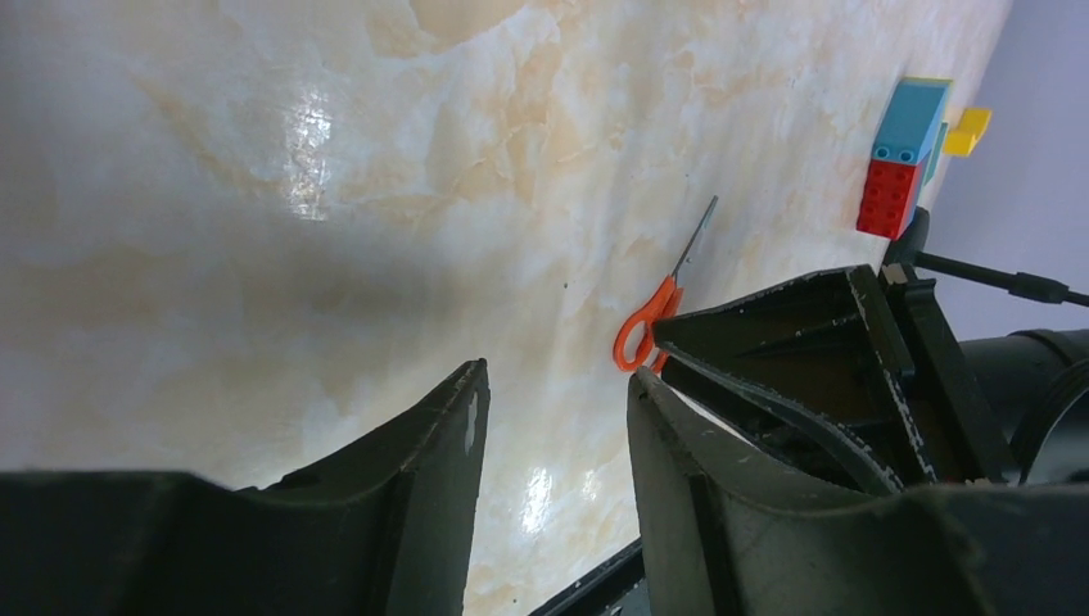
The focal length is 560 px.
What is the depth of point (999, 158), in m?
0.706
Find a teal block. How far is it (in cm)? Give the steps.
Pixel: (906, 140)
Opposite edges: (899, 161), (921, 79)
Size in pixels = sqrt((921 - 899)^2 + (161 - 79)^2) = 85 px
True size: about 6.2 cm
Depth = focal length * true size / size in pixels = 560 * 6.2 / 85 = 40.8 cm
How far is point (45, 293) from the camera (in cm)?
9.1
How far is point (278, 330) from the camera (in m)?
0.123
